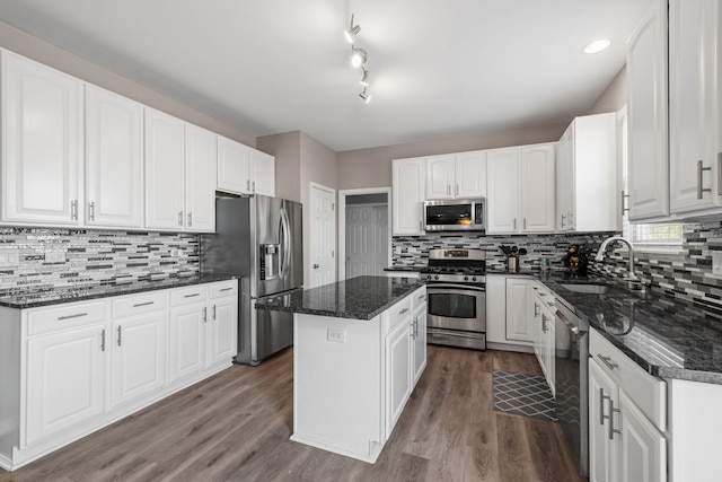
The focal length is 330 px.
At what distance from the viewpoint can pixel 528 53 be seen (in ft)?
8.36

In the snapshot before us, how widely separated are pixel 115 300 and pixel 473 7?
311 centimetres

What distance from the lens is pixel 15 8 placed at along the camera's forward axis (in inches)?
80.4

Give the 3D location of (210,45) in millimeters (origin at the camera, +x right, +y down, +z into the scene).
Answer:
(-1124, -1456, 2438)

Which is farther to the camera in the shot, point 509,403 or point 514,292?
point 514,292

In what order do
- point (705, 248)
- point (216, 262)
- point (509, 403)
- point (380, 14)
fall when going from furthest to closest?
point (216, 262) > point (509, 403) > point (380, 14) > point (705, 248)

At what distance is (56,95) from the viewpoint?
86.0 inches

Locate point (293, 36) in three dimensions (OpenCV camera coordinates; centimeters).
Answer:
(-48, -146, 234)

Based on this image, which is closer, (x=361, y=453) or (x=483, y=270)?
(x=361, y=453)

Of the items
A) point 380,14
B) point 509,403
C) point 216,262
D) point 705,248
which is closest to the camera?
point 705,248

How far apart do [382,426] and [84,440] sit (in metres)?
1.94

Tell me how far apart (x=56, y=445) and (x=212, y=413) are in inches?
34.6

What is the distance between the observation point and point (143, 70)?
109 inches

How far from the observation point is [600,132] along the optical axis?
281cm

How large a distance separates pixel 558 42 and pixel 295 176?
3.03m

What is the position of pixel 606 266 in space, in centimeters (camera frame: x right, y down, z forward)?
(233, 25, 310)

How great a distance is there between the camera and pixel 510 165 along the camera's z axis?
3.97 metres

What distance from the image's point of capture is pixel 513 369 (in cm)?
324

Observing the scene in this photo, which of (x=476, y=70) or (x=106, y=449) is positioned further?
(x=476, y=70)

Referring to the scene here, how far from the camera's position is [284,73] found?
9.39 feet

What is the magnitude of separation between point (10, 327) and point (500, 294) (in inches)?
162

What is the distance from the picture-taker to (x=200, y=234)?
3570 mm

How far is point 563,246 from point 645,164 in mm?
2660
